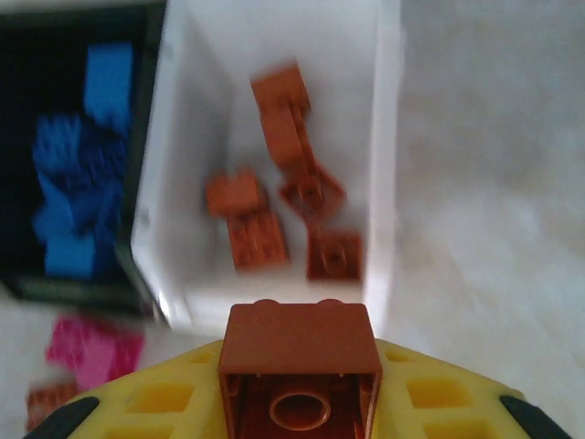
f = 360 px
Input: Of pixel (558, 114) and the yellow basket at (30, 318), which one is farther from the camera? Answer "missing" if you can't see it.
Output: missing
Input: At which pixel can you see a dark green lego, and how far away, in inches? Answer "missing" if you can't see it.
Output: missing
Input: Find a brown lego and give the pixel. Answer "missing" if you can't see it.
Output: (299, 342)
